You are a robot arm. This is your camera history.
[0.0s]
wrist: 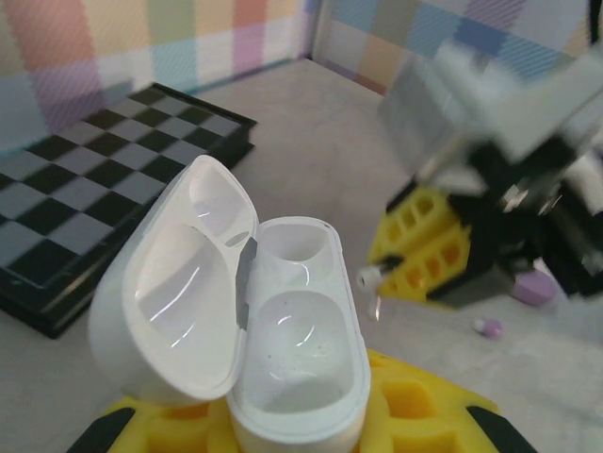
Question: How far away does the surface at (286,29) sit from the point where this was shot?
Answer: 79.0 centimeters.

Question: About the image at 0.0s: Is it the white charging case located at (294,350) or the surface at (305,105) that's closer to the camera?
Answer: The white charging case located at (294,350).

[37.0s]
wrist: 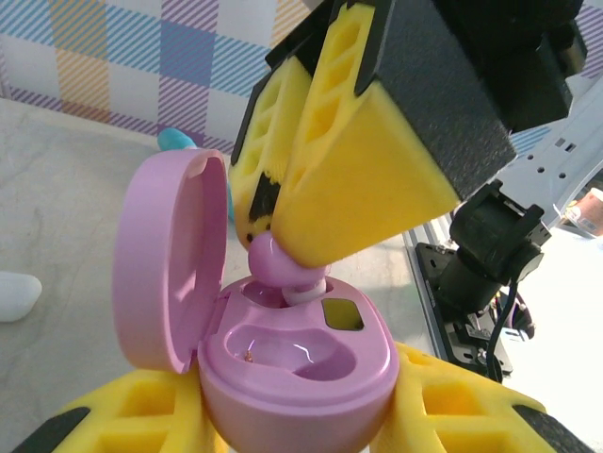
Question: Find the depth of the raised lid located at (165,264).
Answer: 5.4 centimeters.

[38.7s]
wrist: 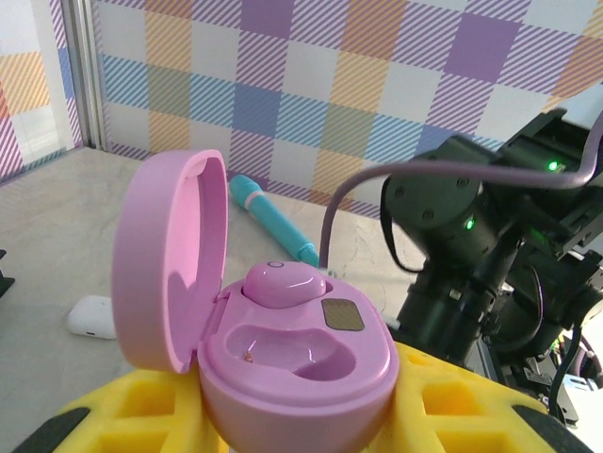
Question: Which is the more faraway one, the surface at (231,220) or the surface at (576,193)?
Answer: The surface at (231,220).

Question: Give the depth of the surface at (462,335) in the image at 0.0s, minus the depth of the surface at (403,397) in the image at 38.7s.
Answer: 31.8 centimeters.

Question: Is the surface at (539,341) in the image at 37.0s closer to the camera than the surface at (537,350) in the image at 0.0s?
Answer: No.

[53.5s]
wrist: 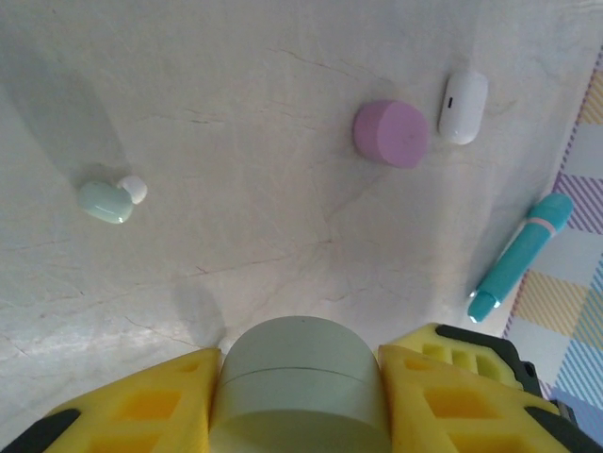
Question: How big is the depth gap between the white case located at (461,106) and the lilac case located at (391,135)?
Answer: 6.4 centimeters.

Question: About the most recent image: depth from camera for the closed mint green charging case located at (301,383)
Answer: 6.6 centimeters.

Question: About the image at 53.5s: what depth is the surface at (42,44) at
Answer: 13.4 centimeters.

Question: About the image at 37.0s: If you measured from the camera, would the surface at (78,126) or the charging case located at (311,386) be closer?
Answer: The charging case located at (311,386).

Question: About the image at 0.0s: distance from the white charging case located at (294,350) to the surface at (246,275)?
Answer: 1.8 centimeters.

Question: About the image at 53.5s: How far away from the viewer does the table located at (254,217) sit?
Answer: 21.6 centimeters.

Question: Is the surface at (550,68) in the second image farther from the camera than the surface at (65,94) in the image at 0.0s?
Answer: No.

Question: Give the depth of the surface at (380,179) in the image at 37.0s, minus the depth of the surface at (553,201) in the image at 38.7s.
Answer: -15.8 centimeters.

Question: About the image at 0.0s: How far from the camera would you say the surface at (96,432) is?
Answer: 5.8 centimeters.

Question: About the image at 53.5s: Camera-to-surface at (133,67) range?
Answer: 15.5 centimeters.

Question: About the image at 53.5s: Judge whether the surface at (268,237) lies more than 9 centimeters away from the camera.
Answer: Yes.

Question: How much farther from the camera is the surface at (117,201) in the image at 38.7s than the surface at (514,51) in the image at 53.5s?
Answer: 20.7 centimeters.

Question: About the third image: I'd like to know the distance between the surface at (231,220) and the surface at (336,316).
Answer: 51.8 centimeters.

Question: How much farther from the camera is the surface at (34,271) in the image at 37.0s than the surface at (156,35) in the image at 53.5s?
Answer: 19.1 centimeters.

